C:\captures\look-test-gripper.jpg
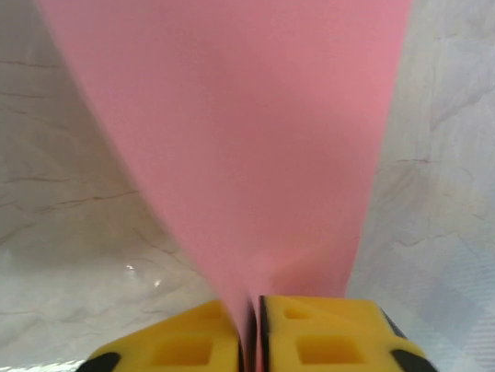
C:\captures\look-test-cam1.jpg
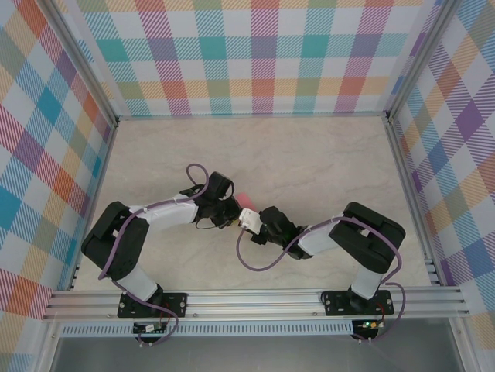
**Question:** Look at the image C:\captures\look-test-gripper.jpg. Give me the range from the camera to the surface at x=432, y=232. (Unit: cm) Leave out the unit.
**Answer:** 21.1

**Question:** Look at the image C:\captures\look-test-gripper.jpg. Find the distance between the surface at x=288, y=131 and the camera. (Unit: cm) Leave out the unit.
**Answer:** 11.8

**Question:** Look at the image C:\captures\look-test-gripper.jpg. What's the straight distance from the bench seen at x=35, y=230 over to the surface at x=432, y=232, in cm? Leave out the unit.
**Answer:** 20.3

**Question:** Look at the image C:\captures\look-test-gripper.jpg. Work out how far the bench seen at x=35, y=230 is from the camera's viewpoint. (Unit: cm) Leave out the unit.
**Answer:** 8.9

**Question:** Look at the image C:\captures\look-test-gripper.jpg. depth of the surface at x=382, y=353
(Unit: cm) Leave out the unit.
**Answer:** 6.2

